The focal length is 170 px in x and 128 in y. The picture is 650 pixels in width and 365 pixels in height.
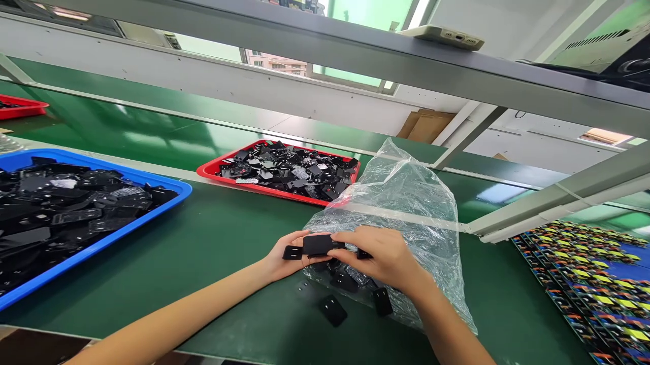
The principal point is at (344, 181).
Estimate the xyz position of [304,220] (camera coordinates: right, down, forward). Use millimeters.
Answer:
(-111, 146, 462)

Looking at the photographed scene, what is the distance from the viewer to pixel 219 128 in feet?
8.371

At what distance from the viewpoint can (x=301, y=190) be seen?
450 millimetres

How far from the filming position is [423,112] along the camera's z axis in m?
1.965

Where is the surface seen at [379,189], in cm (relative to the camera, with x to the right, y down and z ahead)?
(9.7, 2.9, 45.3)

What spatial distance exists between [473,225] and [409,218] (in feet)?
0.706

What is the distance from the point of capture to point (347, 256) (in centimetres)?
18.9

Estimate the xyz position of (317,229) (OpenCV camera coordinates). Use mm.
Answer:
(-58, 140, 363)

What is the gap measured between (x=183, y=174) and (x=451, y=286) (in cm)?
72.5

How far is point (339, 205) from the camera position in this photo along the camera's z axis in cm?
44.7

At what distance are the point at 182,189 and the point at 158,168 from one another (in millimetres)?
186

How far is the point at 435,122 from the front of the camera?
1808 mm

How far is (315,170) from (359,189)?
158 mm

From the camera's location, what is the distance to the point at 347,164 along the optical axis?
0.643 m

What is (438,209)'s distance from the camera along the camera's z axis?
0.566m

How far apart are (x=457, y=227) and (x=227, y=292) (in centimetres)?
59.2

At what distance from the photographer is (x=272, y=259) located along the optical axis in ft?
0.931

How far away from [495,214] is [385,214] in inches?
12.46
